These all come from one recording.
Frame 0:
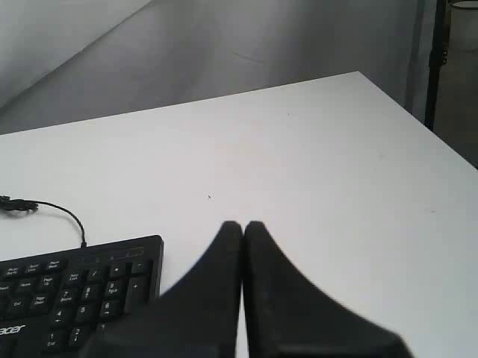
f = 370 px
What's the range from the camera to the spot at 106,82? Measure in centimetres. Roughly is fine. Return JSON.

{"answer_cm": 87}

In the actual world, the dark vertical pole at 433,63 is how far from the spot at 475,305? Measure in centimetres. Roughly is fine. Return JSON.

{"answer_cm": 72}

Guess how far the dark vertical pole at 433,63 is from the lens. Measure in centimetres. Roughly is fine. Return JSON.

{"answer_cm": 86}

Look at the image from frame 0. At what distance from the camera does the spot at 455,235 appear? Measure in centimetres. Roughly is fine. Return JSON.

{"answer_cm": 34}

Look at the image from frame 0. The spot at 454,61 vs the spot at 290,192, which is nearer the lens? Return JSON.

{"answer": "spot at 290,192"}

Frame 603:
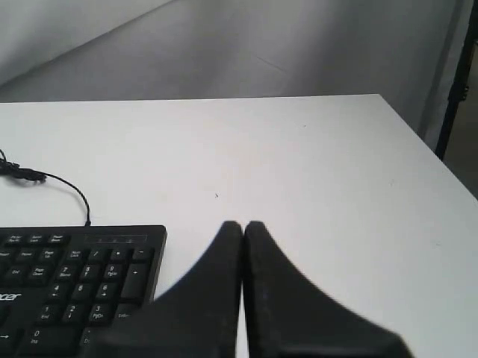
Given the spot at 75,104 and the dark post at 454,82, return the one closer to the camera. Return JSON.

{"answer": "spot at 75,104"}

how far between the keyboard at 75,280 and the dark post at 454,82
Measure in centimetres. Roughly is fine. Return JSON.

{"answer_cm": 87}

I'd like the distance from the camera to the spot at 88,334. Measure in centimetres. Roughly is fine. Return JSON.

{"answer_cm": 27}

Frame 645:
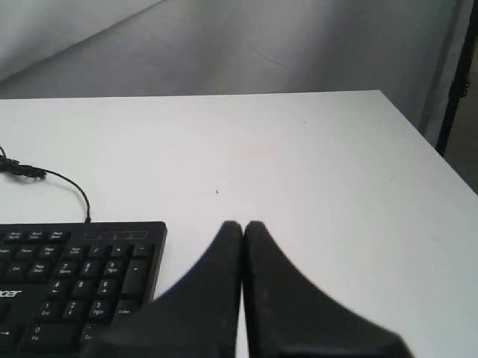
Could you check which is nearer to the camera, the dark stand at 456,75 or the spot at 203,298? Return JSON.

{"answer": "spot at 203,298"}

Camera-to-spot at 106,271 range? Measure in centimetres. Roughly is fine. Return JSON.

{"answer_cm": 31}

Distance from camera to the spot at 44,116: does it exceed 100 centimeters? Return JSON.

{"answer": false}

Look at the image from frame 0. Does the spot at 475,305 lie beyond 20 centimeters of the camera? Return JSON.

{"answer": true}

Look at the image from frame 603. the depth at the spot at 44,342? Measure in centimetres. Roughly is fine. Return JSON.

{"answer_cm": 26}

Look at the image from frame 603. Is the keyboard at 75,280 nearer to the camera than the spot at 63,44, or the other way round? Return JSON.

{"answer": "keyboard at 75,280"}

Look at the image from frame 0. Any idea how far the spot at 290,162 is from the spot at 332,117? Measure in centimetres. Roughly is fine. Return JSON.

{"answer_cm": 13}

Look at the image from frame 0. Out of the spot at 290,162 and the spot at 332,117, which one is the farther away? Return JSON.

{"answer": "spot at 332,117"}

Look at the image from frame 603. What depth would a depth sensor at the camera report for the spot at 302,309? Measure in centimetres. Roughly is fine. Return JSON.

{"answer_cm": 7}

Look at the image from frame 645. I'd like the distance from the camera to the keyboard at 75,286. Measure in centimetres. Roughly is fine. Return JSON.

{"answer_cm": 30}

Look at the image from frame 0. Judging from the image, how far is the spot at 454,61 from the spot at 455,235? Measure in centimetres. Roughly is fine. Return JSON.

{"answer_cm": 261}

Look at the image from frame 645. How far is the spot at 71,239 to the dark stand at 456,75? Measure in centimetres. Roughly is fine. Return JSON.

{"answer_cm": 87}

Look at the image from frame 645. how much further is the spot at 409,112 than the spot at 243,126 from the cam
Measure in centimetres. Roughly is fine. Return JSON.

{"answer_cm": 39}

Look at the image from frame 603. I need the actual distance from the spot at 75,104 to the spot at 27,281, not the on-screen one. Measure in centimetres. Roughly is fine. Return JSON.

{"answer_cm": 42}

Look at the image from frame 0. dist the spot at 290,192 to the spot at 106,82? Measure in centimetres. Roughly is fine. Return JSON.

{"answer_cm": 62}

